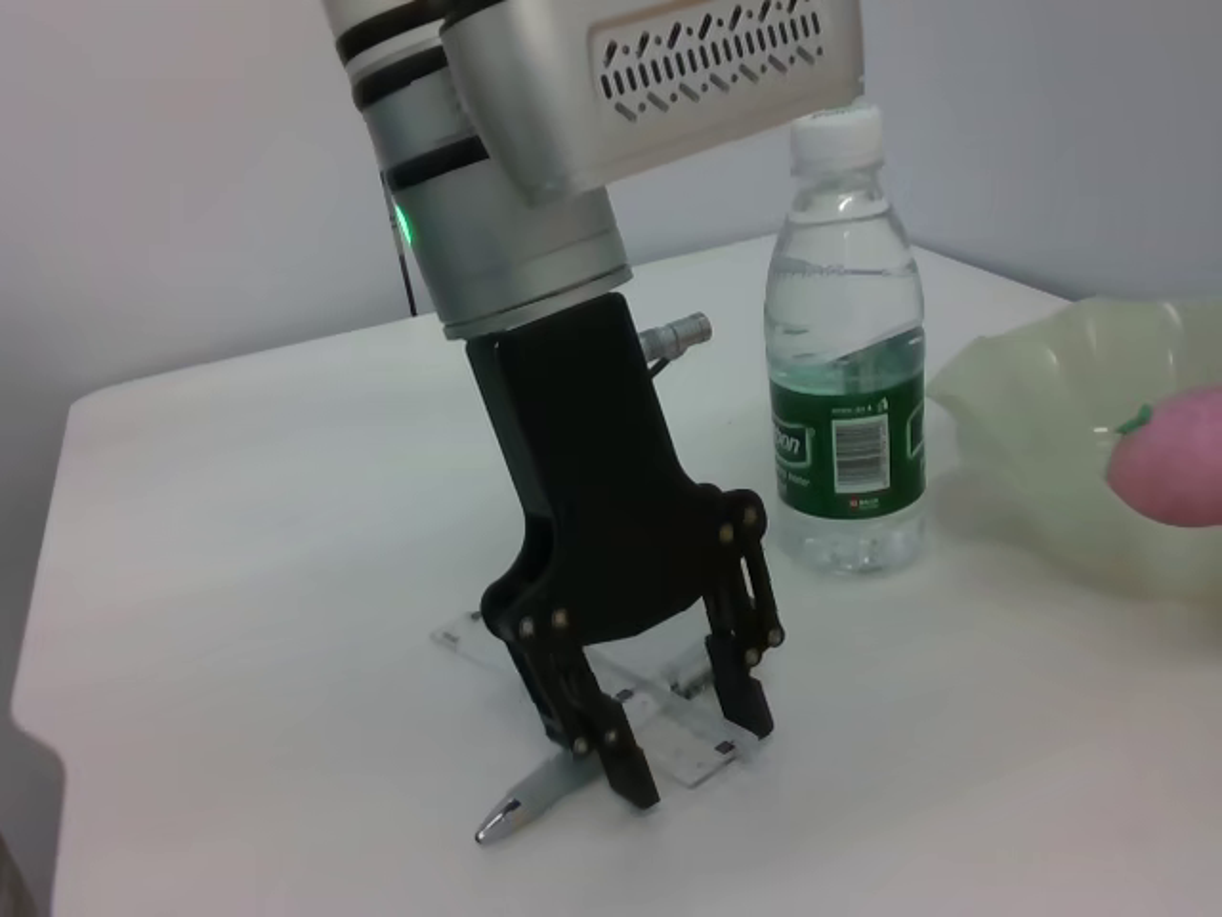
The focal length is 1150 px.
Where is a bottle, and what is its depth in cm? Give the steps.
Position in the image: (844, 430)
Endpoints: (766, 338), (923, 338)
Size in pixels = 923 - 766 = 157 px
Actual size ≈ 5.8 cm
Distance from the camera = focal length * actual size / size in pixels = 1150 * 5.8 / 157 = 42.5 cm
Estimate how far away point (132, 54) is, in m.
0.728
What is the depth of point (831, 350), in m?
0.421
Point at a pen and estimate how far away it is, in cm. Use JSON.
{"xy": [520, 812], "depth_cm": 35.4}
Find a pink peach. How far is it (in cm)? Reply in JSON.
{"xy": [1175, 457], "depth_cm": 42.3}
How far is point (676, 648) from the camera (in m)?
0.433
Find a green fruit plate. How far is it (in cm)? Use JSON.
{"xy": [1022, 409], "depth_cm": 51.0}
